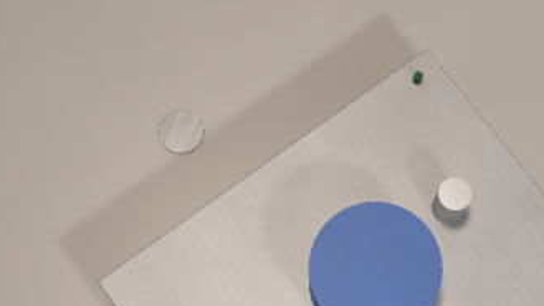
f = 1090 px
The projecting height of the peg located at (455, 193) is 29 millimeters.
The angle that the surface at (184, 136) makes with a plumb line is 90 deg.
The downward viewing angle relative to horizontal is 75 deg.
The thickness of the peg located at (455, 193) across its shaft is 14 millimeters.
